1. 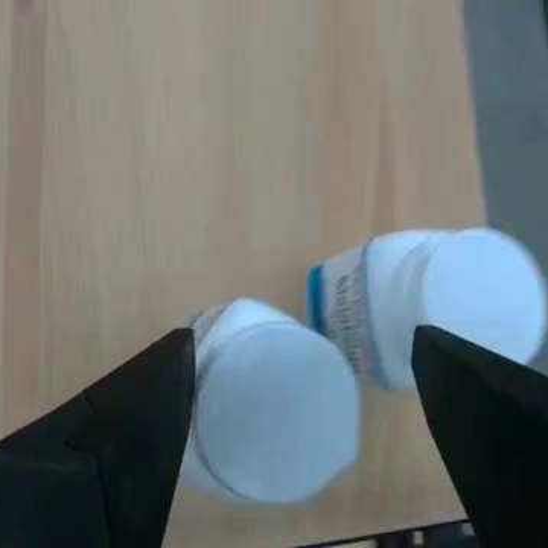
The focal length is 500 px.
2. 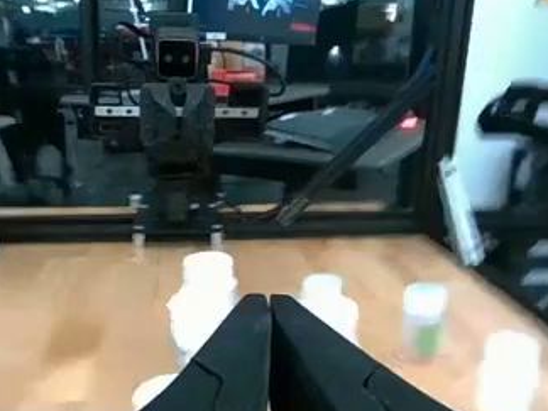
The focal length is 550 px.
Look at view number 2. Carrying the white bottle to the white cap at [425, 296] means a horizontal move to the right in the frame.
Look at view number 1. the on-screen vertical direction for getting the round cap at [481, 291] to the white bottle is down
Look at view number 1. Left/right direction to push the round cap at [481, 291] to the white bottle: left.
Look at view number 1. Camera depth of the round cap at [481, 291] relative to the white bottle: farther.
